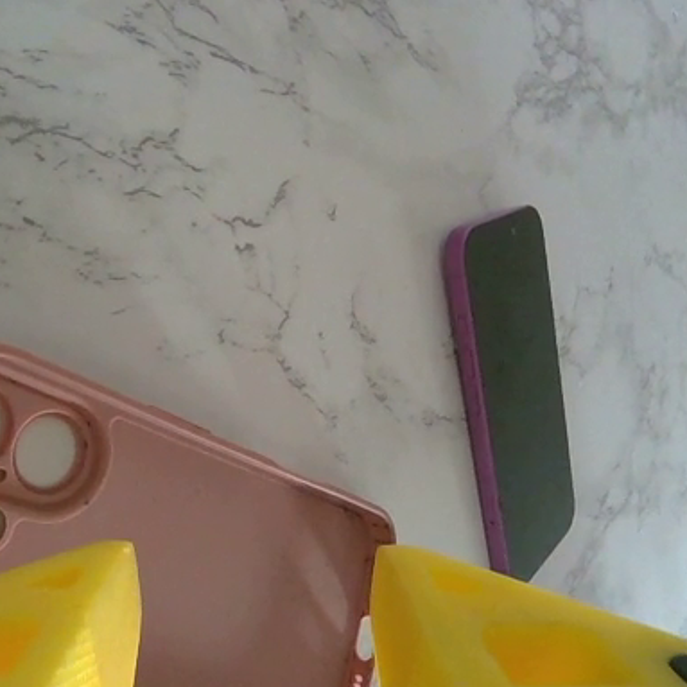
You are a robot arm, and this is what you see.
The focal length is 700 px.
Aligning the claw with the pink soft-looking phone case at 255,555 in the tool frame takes 0.1 cm left and 5.9 cm down.
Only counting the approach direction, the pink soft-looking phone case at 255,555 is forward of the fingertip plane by 6.4 cm.
